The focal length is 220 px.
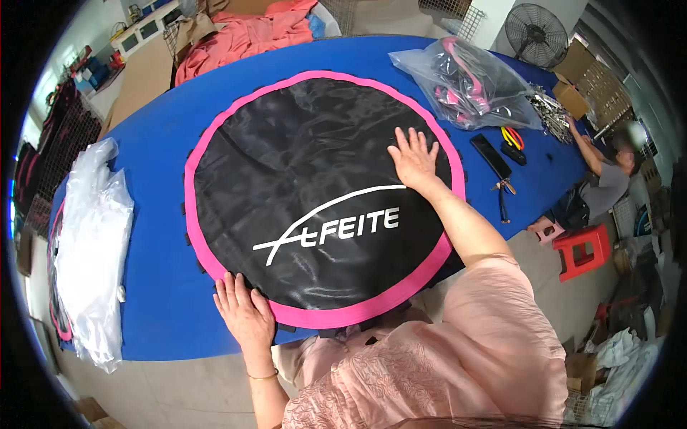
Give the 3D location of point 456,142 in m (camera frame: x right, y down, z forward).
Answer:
(0.312, -0.210, 0.583)

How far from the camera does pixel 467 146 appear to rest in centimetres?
57.5

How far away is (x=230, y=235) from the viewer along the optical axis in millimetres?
431

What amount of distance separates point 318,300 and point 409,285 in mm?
183

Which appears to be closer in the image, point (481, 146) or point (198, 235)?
point (198, 235)

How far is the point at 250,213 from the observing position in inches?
17.71

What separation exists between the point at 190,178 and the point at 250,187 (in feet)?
0.58

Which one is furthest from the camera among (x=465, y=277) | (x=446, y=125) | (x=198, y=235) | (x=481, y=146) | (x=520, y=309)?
(x=481, y=146)

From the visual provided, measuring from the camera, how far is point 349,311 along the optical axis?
39.8 centimetres

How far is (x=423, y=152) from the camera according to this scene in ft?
1.69

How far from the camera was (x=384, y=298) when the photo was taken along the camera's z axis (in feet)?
1.33

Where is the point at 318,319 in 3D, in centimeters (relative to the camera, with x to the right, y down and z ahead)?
(-6.3, 20.6, 38.5)

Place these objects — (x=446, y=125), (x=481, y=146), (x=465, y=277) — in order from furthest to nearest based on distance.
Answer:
(x=481, y=146) > (x=446, y=125) > (x=465, y=277)

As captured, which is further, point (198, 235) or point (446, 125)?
point (446, 125)

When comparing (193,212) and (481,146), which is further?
(481,146)

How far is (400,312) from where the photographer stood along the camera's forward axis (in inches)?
20.42

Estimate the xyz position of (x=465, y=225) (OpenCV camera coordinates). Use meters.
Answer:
(0.209, 0.023, 0.366)

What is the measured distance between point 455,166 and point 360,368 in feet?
1.70

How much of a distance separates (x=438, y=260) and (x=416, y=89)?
57.6cm

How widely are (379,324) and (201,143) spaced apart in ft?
2.16

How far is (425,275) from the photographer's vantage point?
42.2cm

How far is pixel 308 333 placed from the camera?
0.38 metres

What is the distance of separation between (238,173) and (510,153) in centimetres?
83.0
